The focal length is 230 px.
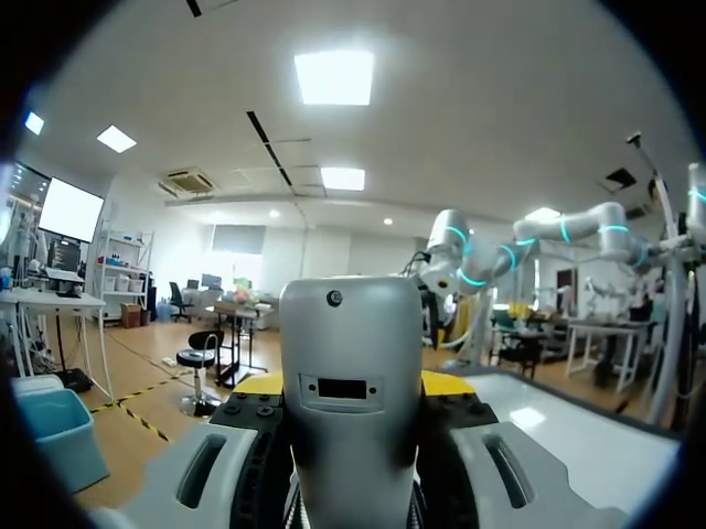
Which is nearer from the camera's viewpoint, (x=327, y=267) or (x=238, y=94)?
(x=238, y=94)

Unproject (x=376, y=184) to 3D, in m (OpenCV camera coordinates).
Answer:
(0.271, -1.327, 3.336)

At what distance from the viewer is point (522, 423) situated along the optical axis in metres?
0.282

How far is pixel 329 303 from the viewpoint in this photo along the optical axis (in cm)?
7.1

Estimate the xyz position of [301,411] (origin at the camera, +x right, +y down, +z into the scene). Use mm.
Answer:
(-20, 48, 69)

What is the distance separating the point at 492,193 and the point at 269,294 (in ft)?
15.354

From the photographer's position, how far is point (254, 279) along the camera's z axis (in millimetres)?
4808

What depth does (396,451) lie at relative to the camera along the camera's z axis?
0.216 ft

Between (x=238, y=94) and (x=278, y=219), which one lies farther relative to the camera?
(x=278, y=219)

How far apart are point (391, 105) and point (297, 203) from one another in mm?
2676

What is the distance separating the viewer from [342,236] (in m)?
5.029

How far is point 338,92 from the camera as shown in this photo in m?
1.511

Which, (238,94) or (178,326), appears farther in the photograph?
(178,326)

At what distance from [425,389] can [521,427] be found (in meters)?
0.398

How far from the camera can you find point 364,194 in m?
3.731

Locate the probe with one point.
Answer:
(354,419)

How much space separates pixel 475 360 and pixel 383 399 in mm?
2436

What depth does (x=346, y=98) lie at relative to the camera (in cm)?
159.1
